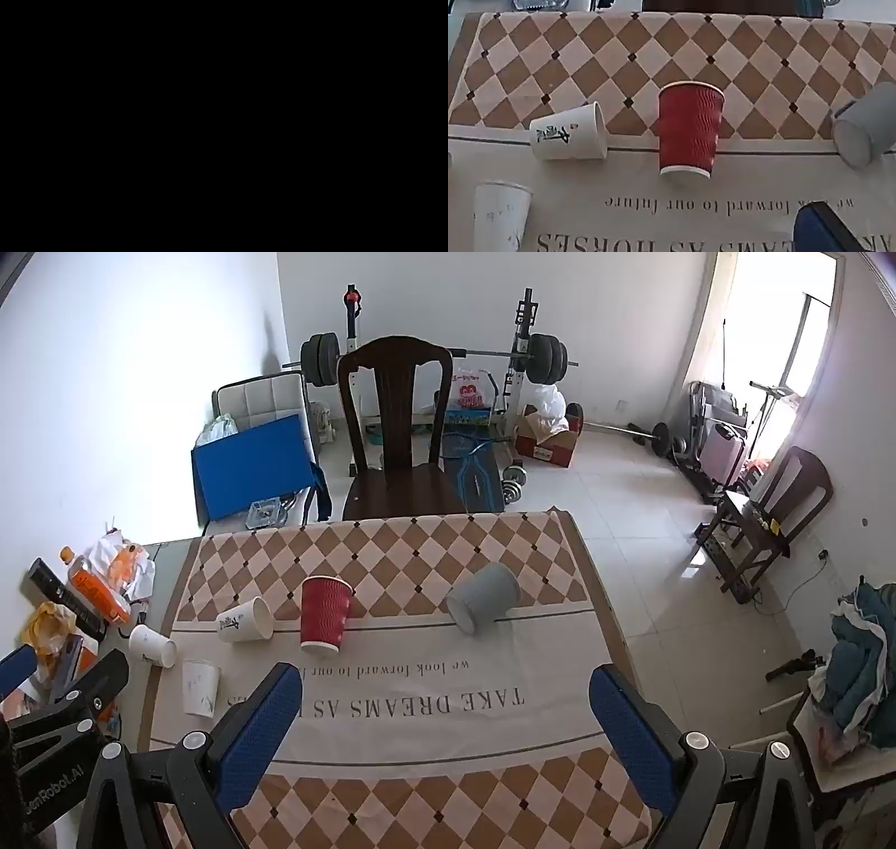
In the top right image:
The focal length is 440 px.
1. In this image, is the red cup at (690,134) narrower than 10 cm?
yes
